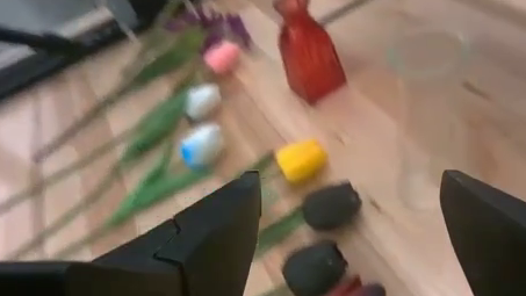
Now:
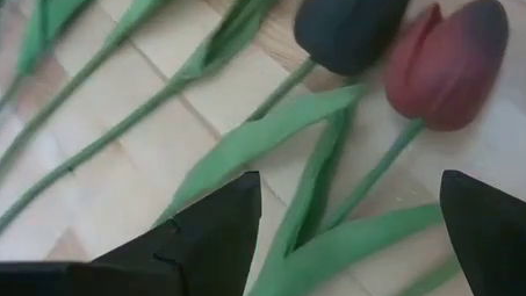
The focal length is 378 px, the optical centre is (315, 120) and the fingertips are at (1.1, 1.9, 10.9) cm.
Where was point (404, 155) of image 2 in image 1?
out of view
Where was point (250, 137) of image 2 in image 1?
out of view
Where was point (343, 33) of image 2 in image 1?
[305, 279]
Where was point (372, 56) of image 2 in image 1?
[318, 293]
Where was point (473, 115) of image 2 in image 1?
out of view
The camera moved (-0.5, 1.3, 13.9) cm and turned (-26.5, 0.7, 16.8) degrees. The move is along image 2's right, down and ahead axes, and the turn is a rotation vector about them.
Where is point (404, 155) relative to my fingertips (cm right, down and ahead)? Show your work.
Match in image 1: out of view, so can't triangulate
Depth by eye: about 14.6 cm
Right of the camera = (x - centre x) * depth / focal length = (404 - 315) * 14.6 / 378 = 3.4 cm
Down from the camera = (y - centre y) * depth / focal length = (155 - 120) * 14.6 / 378 = 1.4 cm
From the fingertips = (right, down, depth) - fingertips = (3.4, 1.4, 14.6) - (1.1, 1.9, 10.9) = (2.3, -0.5, 3.7) cm
Would closing now pinch that exact spot? no
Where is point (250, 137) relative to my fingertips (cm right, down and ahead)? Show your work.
Match in image 1: out of view, so can't triangulate
Depth by eye: about 16.0 cm
Right of the camera = (x - centre x) * depth / focal length = (250 - 315) * 16.0 / 378 = -2.8 cm
Down from the camera = (y - centre y) * depth / focal length = (137 - 120) * 16.0 / 378 = 0.7 cm
From the fingertips = (right, down, depth) - fingertips = (-2.8, 0.7, 16.0) - (1.1, 1.9, 10.9) = (-3.9, -1.2, 5.1) cm
Would closing now pinch that exact spot? no
